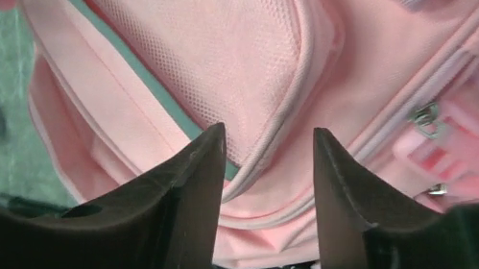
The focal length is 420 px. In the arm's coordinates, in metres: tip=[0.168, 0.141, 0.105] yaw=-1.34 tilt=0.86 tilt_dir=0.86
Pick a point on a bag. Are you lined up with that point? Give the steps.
Bag: at (234, 27)
Where the gripper would land if lowered straight down: (329, 107)
Gap right in the picture ≈ -0.038 m
Gap up in the picture ≈ 0.036 m
Picture right, in the arm's axes = (cos(yaw), sin(yaw)) = (cos(-1.34), sin(-1.34)) = (0.229, -0.973)
Picture up, in the arm's axes = (-sin(yaw), cos(yaw)) = (0.973, 0.229)
Move = gap right × picture right + gap up × picture up = -0.038 × (0.229, -0.973) + 0.036 × (0.973, 0.229) = (0.026, 0.045) m
Goal = tip + move = (0.168, 0.141) + (0.026, 0.045) = (0.194, 0.186) m
Length of the move = √(0.026² + 0.045²) = 0.052 m
Lined up (within 0.02 m)? 0.052 ≥ 0.02, so no
